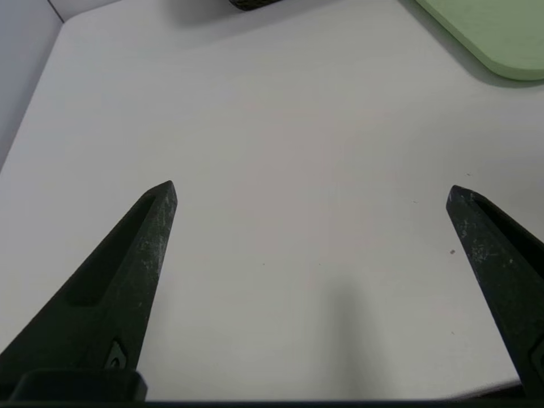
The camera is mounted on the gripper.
pixel (495, 88) depth (from camera):
26.2 centimeters
how much farther pixel (66, 53) is than pixel (259, 125):
18.5 centimeters
pixel (468, 33) depth from viewpoint:
30.6 centimeters
